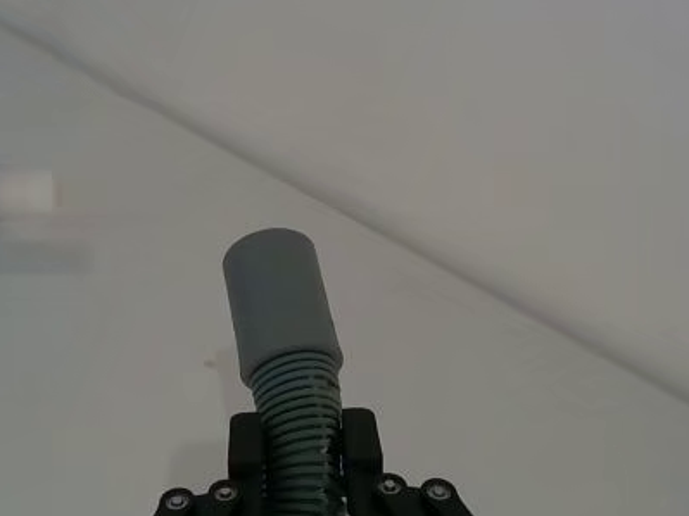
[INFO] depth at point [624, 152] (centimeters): 36.2
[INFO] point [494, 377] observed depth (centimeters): 37.2
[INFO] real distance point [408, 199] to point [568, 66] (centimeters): 13.1
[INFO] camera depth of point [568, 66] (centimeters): 35.4
